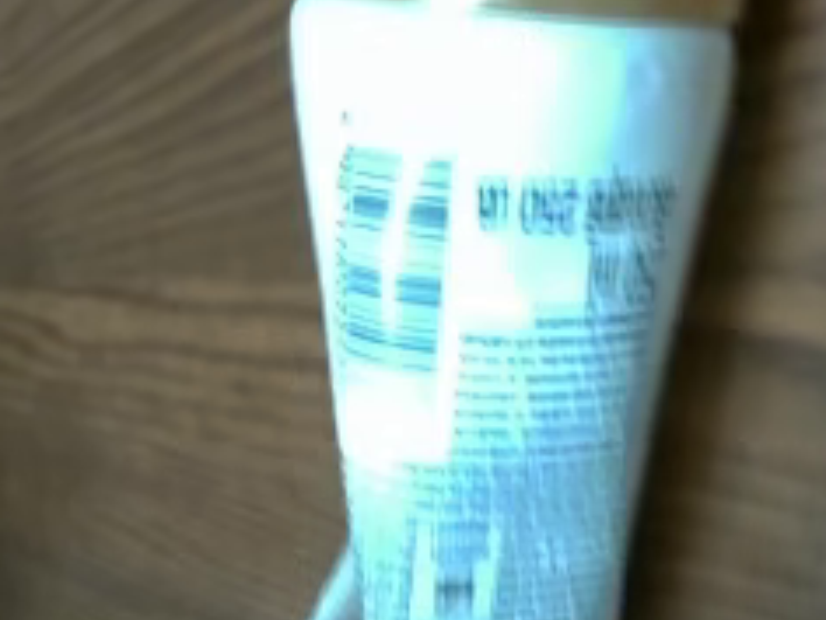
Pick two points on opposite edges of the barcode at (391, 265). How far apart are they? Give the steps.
True span ≈ 2.1 cm
Endpoints: (387, 365), (396, 155)
Apparent span = √((396 − 387)² + (365 − 155)²) = 210 px
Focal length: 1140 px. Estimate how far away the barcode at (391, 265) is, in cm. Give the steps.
Depth = focal length × true span ÷ apparent span = 1140 × 2.1 ÷ 210 = 11.4 cm
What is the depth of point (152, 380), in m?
0.248
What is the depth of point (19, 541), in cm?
32.3
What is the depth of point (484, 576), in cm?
12.1
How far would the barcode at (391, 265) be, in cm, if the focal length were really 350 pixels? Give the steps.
Depth = focal length × true span ÷ apparent span = 350 × 2.1 ÷ 210 = 3.5 cm
